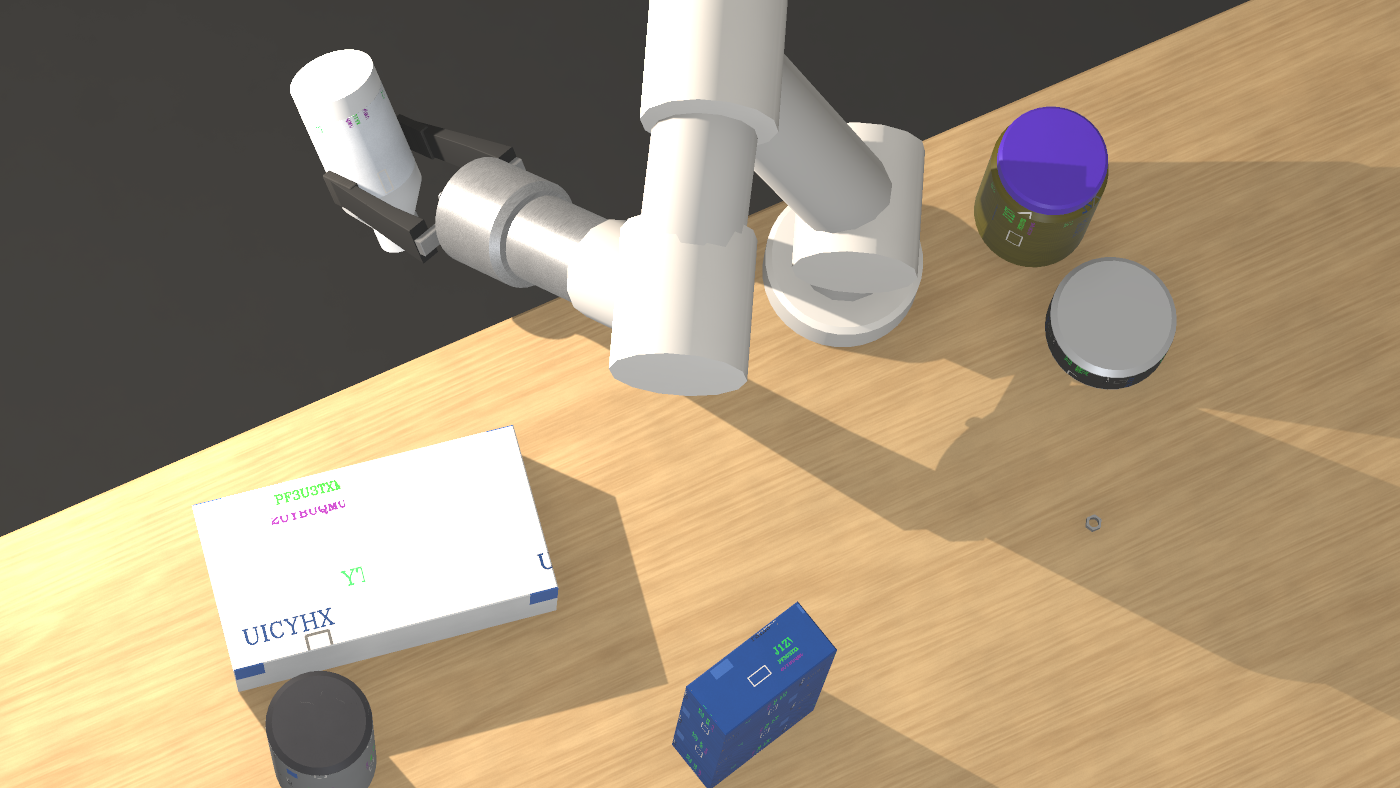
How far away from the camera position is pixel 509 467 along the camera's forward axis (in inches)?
100.45

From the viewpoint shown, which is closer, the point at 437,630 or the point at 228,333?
the point at 437,630

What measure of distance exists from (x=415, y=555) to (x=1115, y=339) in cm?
49.0

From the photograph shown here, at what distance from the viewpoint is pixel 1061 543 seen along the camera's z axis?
8.600ft

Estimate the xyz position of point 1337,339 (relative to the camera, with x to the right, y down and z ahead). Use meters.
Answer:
(0.432, -0.037, 2.675)

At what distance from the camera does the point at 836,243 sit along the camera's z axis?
2.496 m

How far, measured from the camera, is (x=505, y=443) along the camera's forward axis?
8.386 feet

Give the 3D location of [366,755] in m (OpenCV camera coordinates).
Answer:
(-0.207, 0.225, 2.454)

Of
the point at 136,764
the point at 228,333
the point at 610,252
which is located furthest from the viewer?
the point at 228,333

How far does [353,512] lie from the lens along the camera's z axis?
2.537 metres

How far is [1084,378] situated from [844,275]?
20.6cm

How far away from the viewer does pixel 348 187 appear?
8.140ft

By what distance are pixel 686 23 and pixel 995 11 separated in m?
1.154

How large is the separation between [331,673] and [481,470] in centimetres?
18.4

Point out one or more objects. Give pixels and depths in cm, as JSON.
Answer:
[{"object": "box", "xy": [753, 695], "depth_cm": 240.3}, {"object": "can", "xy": [1110, 323], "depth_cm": 263.2}]

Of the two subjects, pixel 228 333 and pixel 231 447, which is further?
pixel 228 333

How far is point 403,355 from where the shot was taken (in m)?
3.276

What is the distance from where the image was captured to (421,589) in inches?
99.38
